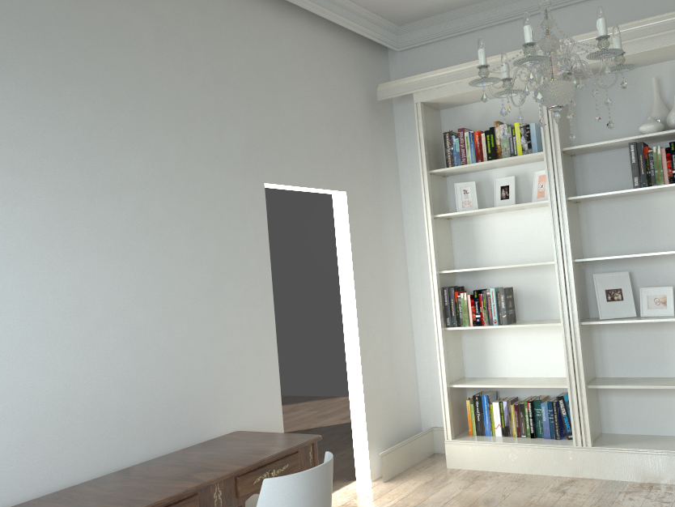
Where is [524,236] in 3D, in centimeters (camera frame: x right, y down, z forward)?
(136, -13, 516)

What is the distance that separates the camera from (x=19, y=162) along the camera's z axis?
2957mm

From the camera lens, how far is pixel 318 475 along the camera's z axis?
8.82ft

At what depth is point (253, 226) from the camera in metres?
4.15

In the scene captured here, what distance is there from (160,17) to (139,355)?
1712 millimetres

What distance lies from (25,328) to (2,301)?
0.14m

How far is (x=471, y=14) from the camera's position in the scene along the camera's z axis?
5.32 metres

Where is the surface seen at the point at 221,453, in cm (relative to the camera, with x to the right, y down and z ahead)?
(-52, 90, 327)

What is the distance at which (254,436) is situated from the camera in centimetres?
355

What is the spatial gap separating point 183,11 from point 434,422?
11.5 ft

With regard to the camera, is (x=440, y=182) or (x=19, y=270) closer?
(x=19, y=270)

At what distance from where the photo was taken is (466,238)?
5407mm

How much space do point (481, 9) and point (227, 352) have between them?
3.18 metres

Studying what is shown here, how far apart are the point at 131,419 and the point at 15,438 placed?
564 mm

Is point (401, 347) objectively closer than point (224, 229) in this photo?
No

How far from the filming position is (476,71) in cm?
491

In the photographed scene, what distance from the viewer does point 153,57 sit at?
11.9 feet

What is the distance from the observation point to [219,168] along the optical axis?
395 centimetres

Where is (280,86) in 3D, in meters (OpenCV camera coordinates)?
(-0.36, -1.05, 4.49)

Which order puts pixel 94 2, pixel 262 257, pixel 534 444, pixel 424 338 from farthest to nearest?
pixel 424 338, pixel 534 444, pixel 262 257, pixel 94 2

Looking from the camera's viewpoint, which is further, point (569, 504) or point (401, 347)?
point (401, 347)

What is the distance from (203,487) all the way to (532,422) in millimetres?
2836

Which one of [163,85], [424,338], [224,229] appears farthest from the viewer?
[424,338]
